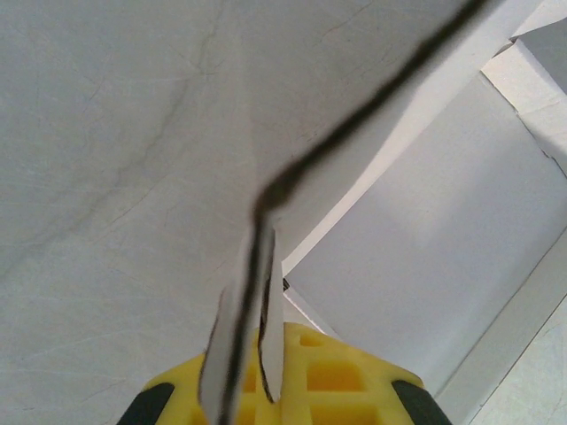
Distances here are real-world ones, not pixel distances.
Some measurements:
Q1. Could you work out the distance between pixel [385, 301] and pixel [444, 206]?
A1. 0.072 m

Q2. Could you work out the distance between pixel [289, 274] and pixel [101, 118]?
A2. 0.133 m

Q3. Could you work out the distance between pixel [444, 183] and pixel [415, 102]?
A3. 0.055 m

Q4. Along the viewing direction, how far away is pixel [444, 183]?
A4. 0.224 m

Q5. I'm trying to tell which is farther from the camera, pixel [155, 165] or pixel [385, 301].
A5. Pixel [385, 301]

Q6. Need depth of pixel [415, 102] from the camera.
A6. 0.217 m

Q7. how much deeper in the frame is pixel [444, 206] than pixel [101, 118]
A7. 0.043 m

